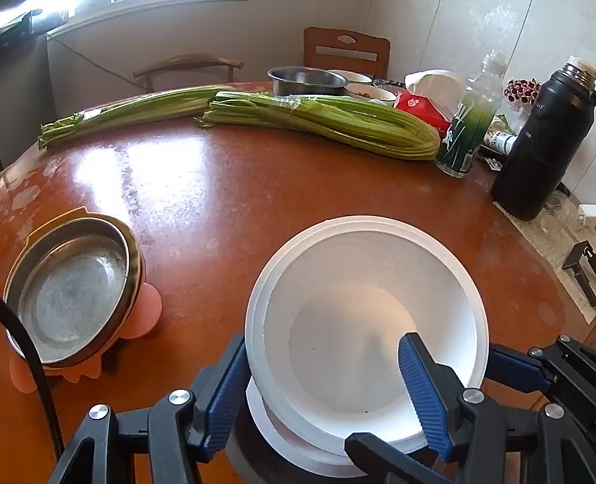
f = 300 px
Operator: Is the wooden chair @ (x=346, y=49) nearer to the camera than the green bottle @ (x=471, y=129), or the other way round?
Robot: It's the green bottle.
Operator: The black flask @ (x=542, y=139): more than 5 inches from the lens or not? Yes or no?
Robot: yes
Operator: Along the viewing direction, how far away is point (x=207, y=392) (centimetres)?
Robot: I'd estimate 7.8 centimetres.
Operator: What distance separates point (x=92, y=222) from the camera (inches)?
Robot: The depth is 8.6 inches.
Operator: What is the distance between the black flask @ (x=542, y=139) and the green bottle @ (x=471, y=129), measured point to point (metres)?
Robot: About 0.117 metres apart.
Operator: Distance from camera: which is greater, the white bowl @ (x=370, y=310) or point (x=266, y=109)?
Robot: That would be point (x=266, y=109).
